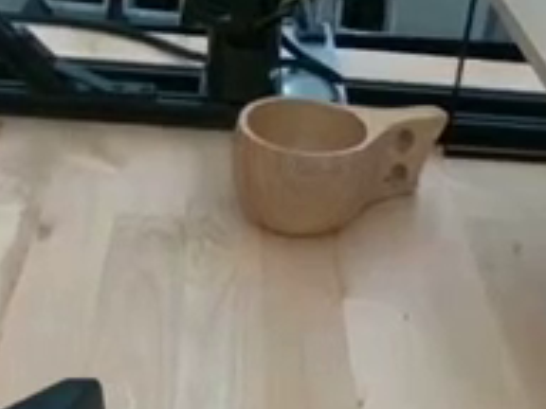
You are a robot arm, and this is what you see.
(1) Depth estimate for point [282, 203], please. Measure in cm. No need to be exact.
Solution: Around 59 centimetres.
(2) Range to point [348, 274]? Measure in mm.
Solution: Close to 573 millimetres.
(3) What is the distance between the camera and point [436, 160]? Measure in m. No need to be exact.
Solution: Roughly 0.71 metres.
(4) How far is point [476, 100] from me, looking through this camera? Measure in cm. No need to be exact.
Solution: Approximately 77 centimetres.
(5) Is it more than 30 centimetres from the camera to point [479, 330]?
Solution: yes
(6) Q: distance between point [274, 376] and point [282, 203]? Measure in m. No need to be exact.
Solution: Best guess: 0.14 metres.
